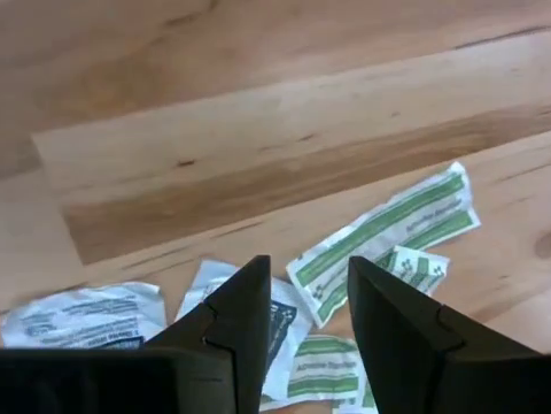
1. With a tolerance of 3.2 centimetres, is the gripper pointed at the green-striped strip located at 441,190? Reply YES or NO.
NO
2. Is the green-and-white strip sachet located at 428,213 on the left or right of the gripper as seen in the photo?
From what I can see, right.
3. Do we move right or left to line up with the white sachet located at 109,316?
That's left.
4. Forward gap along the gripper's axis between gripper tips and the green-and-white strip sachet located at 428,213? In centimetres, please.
Estimated 5.5 centimetres.
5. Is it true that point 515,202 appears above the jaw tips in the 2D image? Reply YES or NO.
YES.
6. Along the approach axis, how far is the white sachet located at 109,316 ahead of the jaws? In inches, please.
I'd say 0.4 inches.
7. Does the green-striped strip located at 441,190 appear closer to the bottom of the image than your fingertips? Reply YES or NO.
NO.
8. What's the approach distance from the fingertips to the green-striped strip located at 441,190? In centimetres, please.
Roughly 5.6 centimetres.
